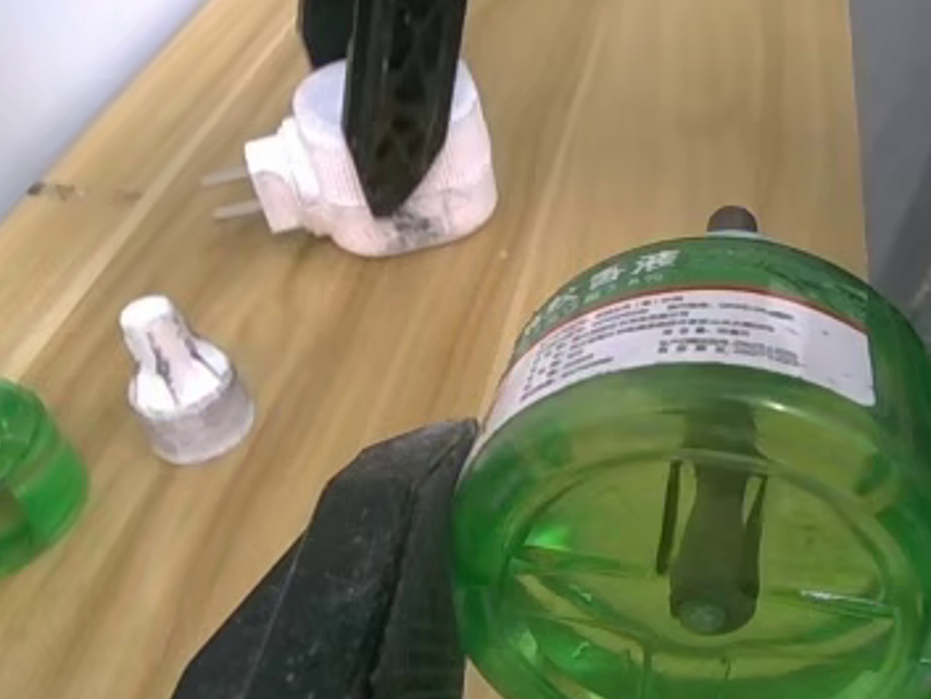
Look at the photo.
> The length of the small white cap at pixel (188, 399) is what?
Roughly 0.043 m
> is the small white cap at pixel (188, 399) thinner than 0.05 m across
Yes
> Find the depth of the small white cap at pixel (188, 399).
Roughly 0.254 m
